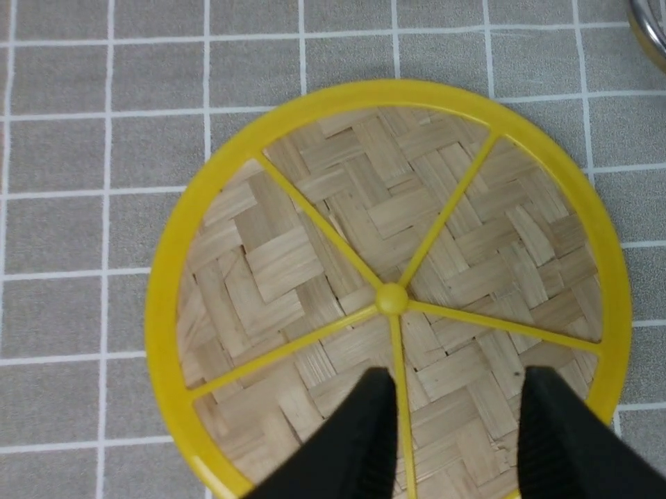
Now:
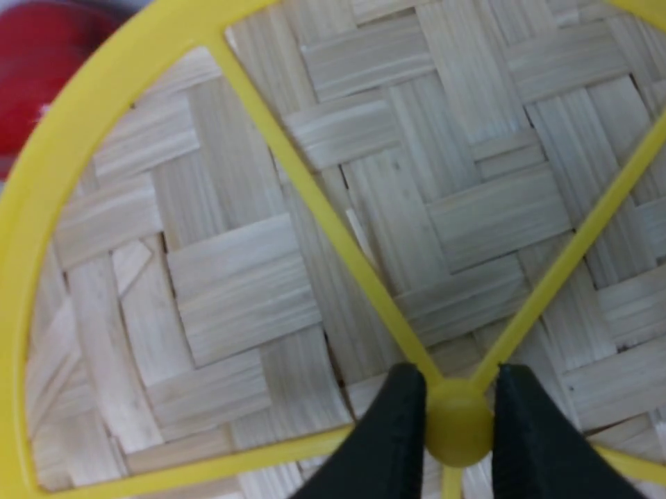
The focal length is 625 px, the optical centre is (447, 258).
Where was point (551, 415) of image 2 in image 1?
on the gripper
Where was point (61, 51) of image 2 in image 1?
out of view
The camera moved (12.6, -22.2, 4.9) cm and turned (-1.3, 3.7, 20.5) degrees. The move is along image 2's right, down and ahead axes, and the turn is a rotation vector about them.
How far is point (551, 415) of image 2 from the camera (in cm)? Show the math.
Match in image 1: it moves with the camera, so can't triangulate
Depth ≈ 9.5 cm
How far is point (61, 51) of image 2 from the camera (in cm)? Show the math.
Match in image 1: out of view, so can't triangulate
Depth ≈ 23.5 cm
